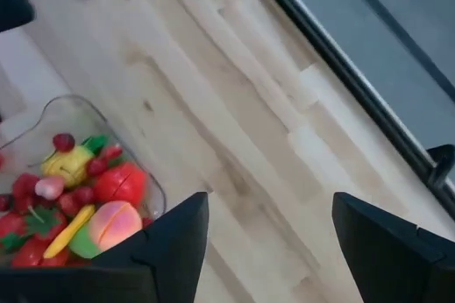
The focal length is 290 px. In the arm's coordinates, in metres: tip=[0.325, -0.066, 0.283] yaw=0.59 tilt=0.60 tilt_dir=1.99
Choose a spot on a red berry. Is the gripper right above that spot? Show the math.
Red berry: at (62, 140)
Where the gripper would land: (233, 219)
Offset right in the picture ≈ -0.204 m
Offset up in the picture ≈ 0.085 m
Picture right, in the arm's axes = (cos(yaw), sin(yaw)) = (cos(0.59), sin(0.59)) = (0.831, 0.556)
Picture up, in the arm's axes = (-sin(yaw), cos(yaw)) = (-0.556, 0.831)
Move = offset right × picture right + offset up × picture up = -0.204 × (0.831, 0.556) + 0.085 × (-0.556, 0.831) = (-0.217, -0.043) m
New position = tip + move = (0.325, -0.066) + (-0.217, -0.043) = (0.108, -0.109) m
Length of the move = √((-0.217)² + (-0.043)²) = 0.221 m
Lined up (within 0.02 m)? 0.221 ≥ 0.02, so no
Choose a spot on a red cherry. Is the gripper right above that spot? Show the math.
Red cherry: at (97, 165)
Where the gripper would land: (233, 219)
Offset right in the picture ≈ -0.168 m
Offset up in the picture ≈ 0.061 m
Picture right, in the arm's axes = (cos(yaw), sin(yaw)) = (cos(0.59), sin(0.59)) = (0.831, 0.556)
Picture up, in the arm's axes = (-sin(yaw), cos(yaw)) = (-0.556, 0.831)
Move = offset right × picture right + offset up × picture up = -0.168 × (0.831, 0.556) + 0.061 × (-0.556, 0.831) = (-0.174, -0.043) m
New position = tip + move = (0.325, -0.066) + (-0.174, -0.043) = (0.151, -0.109) m
Length of the move = √((-0.174)² + (-0.043)²) = 0.179 m
Lined up (within 0.02 m)? 0.179 ≥ 0.02, so no
